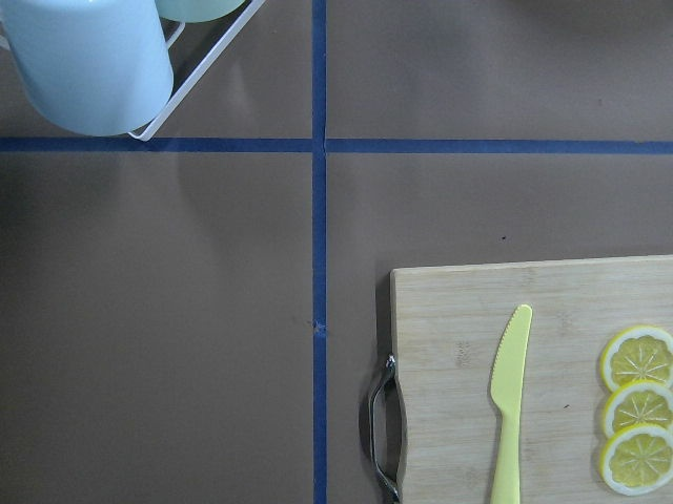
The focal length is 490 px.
| camera range to the point at (255,337) | 360 millimeters. |
| depth reading for the point at (670,56) | 359 millimeters. |
| the point at (598,17) distance from viewpoint | 355 millimeters. |
| Euclidean the point at (670,56)–the point at (46,164) | 460 millimeters. |
| est. distance the point at (623,349) to the point at (480,114) | 202 millimeters. |
